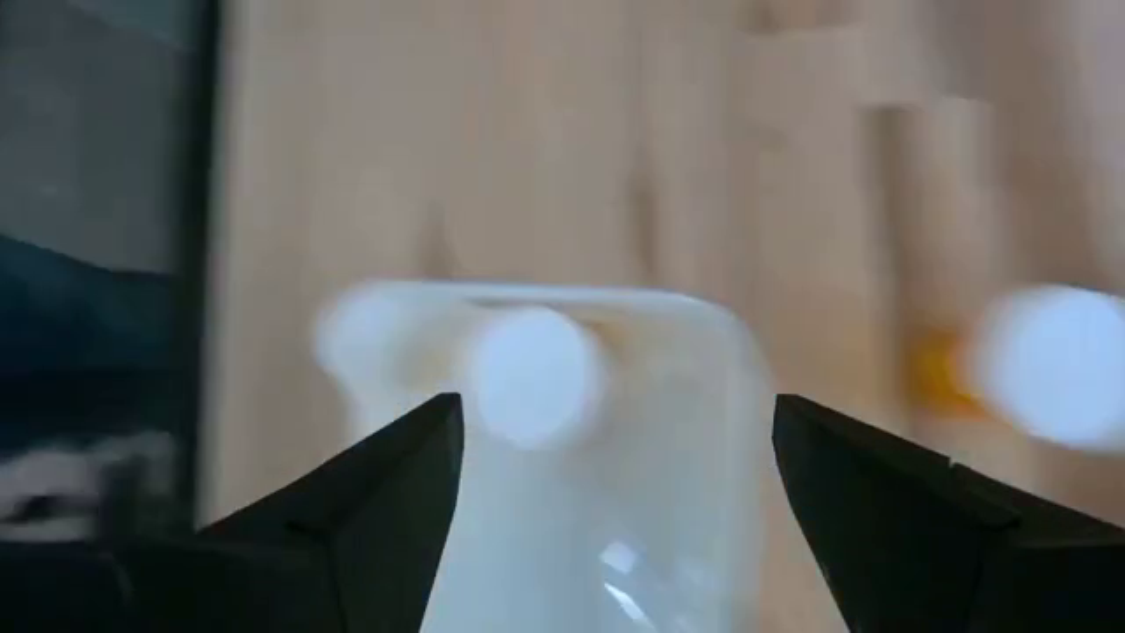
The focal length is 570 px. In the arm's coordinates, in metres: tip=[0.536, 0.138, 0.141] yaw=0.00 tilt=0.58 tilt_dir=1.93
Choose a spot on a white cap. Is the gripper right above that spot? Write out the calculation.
White cap: pixel (1048, 345)
Going straight down, the gripper lands at: (667, 418)
Gap right in the picture ≈ 0.113 m
Gap up in the picture ≈ 0.020 m
Picture right, in the arm's axes = (cos(yaw), sin(yaw)) = (cos(0.00), sin(0.00)) = (1.000, 0.000)
Picture up, in the arm's axes = (-sin(yaw), cos(yaw)) = (0.000, 1.000)
Move = gap right · picture right + gap up · picture up = 0.113 · (1.000, 0.000) + 0.020 · (0.000, 1.000) = (0.113, 0.020) m
New position = tip + move = (0.536, 0.138) + (0.113, 0.020) = (0.649, 0.158) m
Length of the move = √(0.113² + 0.020²) = 0.115 m
Lined up (within 0.02 m)? 0.115 ≥ 0.02, so no
